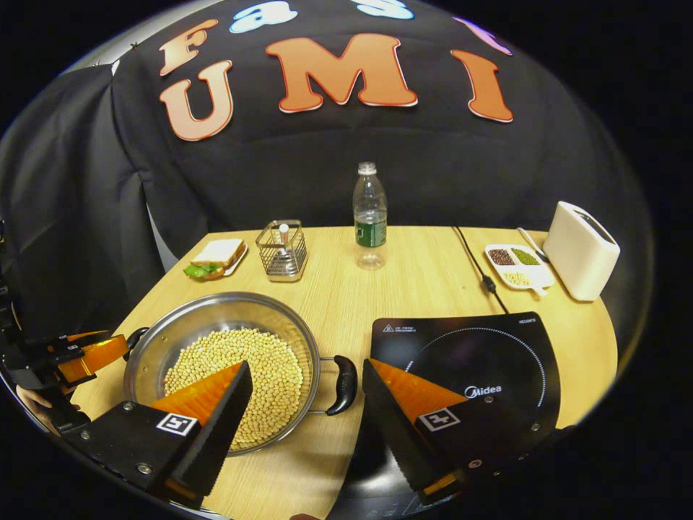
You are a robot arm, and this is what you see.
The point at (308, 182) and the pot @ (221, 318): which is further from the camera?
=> My answer is the point at (308, 182).
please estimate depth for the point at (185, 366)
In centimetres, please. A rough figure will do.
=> Somewhere near 24 centimetres.
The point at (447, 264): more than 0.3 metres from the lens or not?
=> yes
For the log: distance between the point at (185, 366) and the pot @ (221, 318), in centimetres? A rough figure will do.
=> They're about 10 centimetres apart.
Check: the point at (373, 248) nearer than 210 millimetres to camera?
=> no
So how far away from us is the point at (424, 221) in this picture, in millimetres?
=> I'd estimate 671 millimetres.
